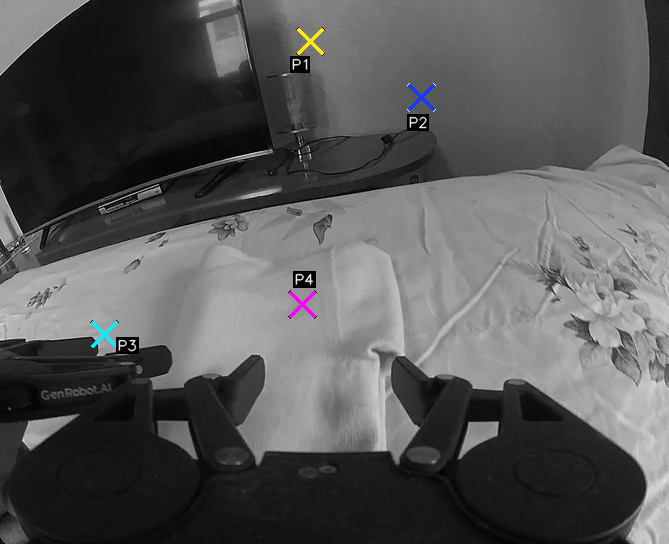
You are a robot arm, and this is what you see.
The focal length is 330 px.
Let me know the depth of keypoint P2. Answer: ~99.2 cm
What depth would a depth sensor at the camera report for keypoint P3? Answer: ~31.3 cm
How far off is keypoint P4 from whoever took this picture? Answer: ~27.0 cm
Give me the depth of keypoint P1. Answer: ~87.3 cm
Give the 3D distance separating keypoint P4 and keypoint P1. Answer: ~99.2 cm
